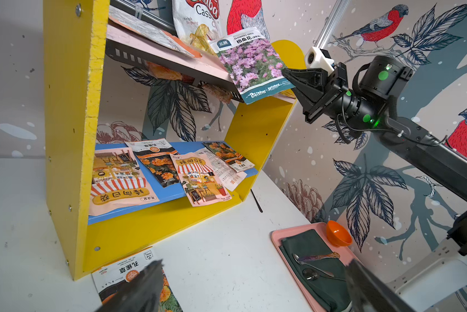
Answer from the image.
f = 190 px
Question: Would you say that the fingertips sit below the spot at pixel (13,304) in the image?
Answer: no

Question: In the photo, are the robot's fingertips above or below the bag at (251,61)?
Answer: below

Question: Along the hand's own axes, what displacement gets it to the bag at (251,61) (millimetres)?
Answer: 6 left, 88 up, 324 forward

